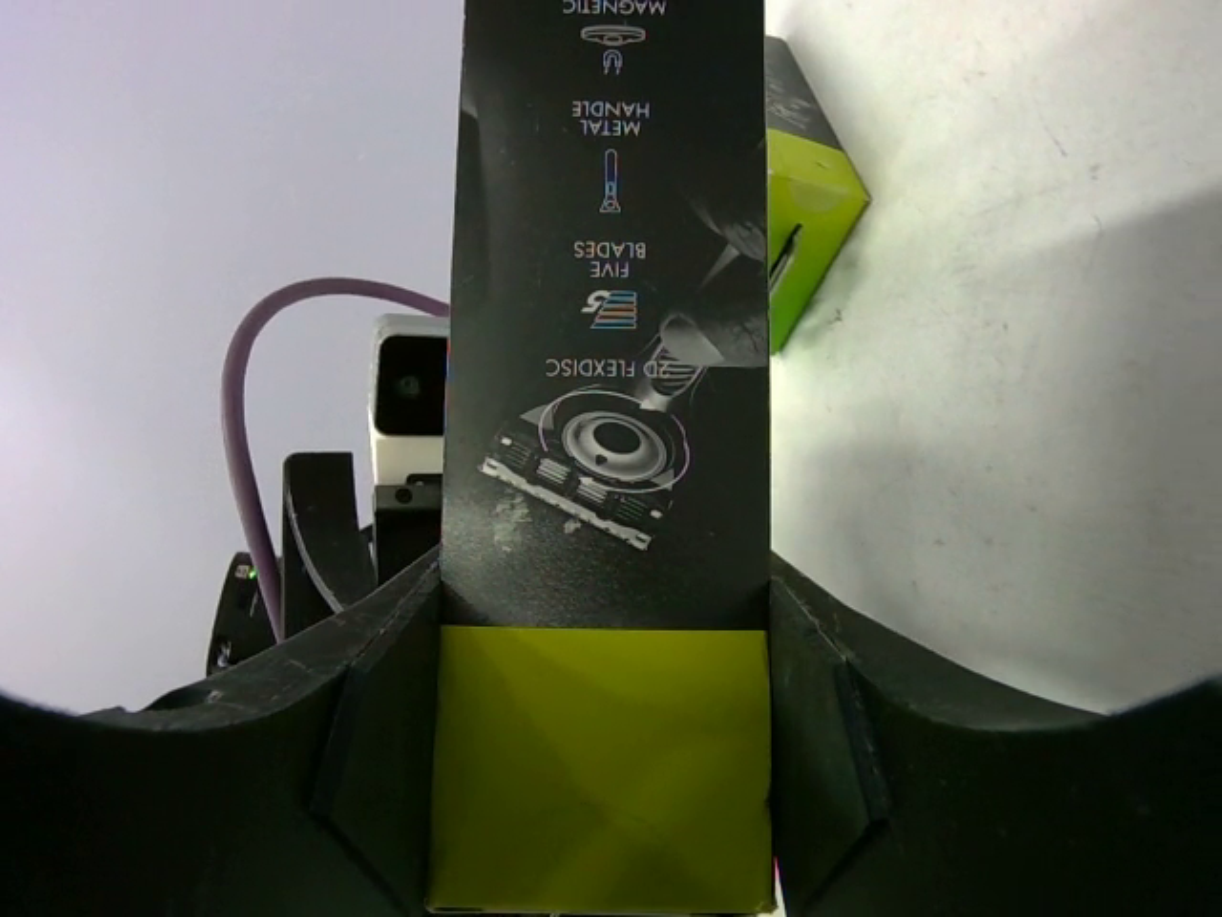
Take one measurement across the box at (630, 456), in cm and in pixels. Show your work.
Real span ≈ 5.2 cm
Opposite edges: (445, 456), (768, 456)
Span in the image = 768 - 445 = 323 px
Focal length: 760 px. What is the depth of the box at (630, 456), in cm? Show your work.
Distance from the camera = focal length × real span / span in the image = 760 × 5.2 / 323 = 12.2 cm
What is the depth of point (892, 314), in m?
0.32
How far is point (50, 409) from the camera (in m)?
0.64
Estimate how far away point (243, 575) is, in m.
0.31
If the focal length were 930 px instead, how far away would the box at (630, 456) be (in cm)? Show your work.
Distance from the camera = focal length × real span / span in the image = 930 × 5.2 / 323 = 15.0 cm
